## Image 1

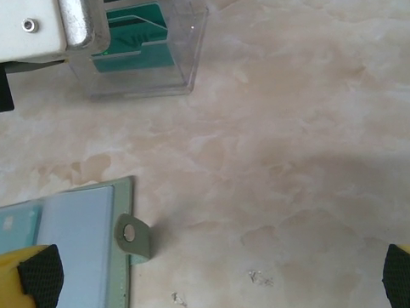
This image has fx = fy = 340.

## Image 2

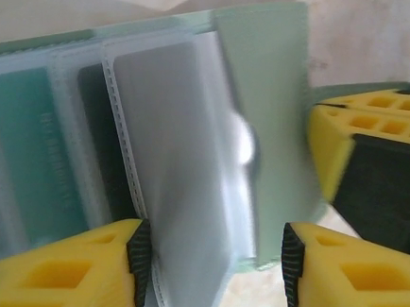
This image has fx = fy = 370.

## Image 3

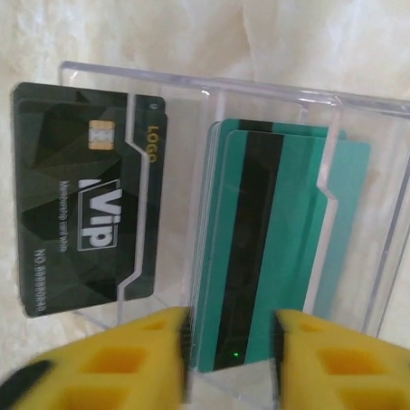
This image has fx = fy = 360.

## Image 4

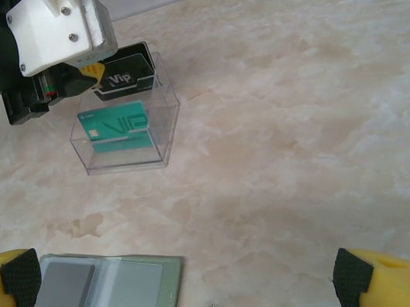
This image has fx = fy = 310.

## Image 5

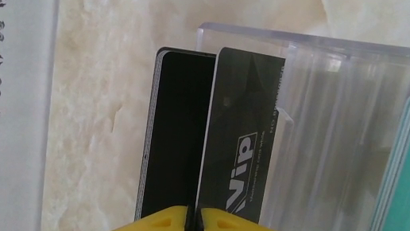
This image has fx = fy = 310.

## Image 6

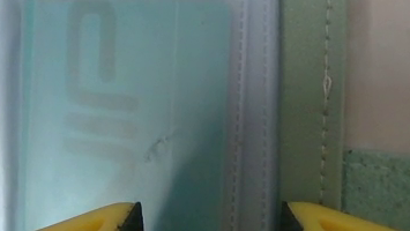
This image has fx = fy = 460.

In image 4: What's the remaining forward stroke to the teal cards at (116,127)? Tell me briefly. 0.251 meters ahead.
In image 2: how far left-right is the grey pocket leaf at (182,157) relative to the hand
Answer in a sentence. I'd say 0.012 meters left.
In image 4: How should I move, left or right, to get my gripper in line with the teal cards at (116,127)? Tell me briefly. From what I can see, left.
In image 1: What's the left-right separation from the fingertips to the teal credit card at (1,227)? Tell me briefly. Best guess: 0.176 meters left.
